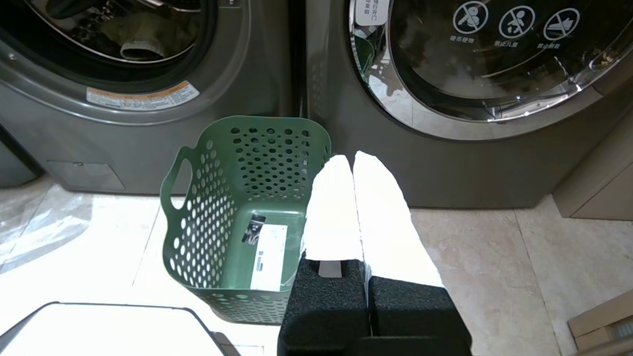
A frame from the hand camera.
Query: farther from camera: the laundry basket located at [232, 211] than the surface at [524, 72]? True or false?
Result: True.
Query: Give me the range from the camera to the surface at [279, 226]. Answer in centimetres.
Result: 97 centimetres.
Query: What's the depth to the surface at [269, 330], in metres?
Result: 0.80 metres.
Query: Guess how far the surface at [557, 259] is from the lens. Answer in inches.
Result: 37 inches.
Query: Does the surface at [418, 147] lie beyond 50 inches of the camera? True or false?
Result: False.
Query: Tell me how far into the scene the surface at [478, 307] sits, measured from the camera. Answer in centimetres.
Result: 84 centimetres.
